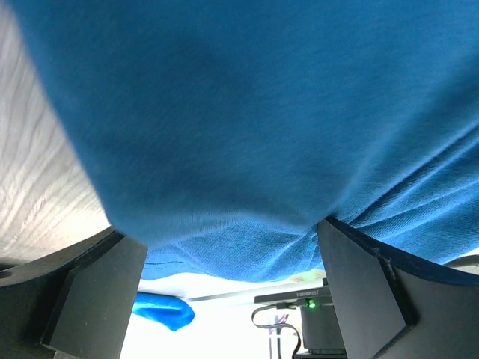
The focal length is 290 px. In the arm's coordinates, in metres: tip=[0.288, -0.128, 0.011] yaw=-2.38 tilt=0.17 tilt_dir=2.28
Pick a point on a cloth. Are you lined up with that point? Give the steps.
Cloth: pixel (228, 125)
Where the gripper would land: (233, 217)
Offset right in the image ≈ -0.001 m
Offset up in the image ≈ 0.070 m
Image right, in the arm's axes = (cos(yaw), sin(yaw)) = (cos(-2.38), sin(-2.38)) = (-0.724, -0.690)
Image up, in the arm's axes = (-sin(yaw), cos(yaw)) = (0.690, -0.724)
Move = offset right × image right + offset up × image up = -0.001 × (-0.724, -0.690) + 0.070 × (0.690, -0.724) = (0.049, -0.050) m
Target = tip + move = (0.288, -0.128) + (0.049, -0.050) = (0.337, -0.178) m
Distance to move = √(0.049² + (-0.050)²) = 0.070 m
Lined up (within 0.02 m)? 0.070 ≥ 0.02, so no
